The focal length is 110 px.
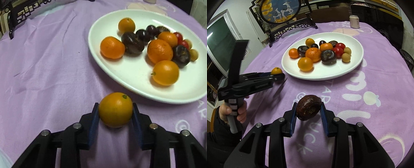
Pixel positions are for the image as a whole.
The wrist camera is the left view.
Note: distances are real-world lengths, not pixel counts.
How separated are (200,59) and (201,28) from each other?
0.255 meters

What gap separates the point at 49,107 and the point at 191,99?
0.186m

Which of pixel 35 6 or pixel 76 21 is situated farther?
pixel 35 6

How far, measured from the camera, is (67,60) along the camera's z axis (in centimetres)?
18.2

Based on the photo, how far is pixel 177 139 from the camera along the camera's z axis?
62mm

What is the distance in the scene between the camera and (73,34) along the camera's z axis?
0.737ft

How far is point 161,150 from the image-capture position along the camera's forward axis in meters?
0.051

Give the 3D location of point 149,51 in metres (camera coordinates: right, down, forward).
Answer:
(0.071, -0.050, 0.152)

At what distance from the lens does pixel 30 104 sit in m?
0.139

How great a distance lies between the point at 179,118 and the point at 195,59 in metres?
0.133

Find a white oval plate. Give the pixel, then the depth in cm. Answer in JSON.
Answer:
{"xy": [132, 78], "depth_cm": 15.1}

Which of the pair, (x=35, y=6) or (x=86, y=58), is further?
(x=35, y=6)

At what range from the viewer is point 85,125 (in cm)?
8.7

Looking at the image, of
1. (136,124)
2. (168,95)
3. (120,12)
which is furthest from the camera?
(120,12)

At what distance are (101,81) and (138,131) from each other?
0.093m

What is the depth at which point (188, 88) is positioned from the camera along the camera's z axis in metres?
0.138

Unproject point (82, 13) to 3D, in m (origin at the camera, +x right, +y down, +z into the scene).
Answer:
(-0.074, -0.220, 0.290)

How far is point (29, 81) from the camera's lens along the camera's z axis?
16.0cm
